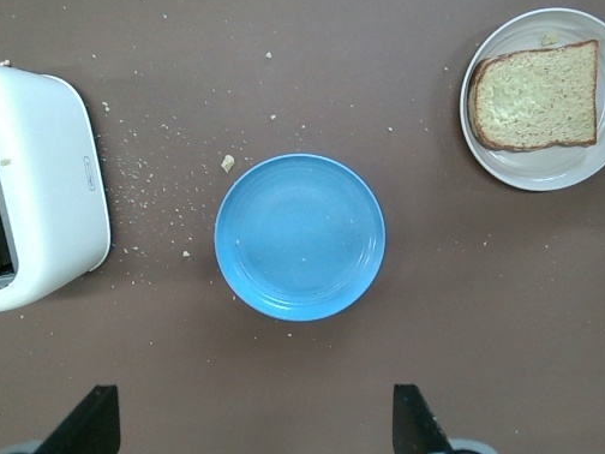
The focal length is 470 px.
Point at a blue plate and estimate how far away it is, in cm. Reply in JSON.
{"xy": [300, 225], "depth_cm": 55.5}
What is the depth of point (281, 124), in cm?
54.2
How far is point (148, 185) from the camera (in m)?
0.554
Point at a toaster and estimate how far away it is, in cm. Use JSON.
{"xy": [7, 130], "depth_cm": 38.7}
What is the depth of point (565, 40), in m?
0.516
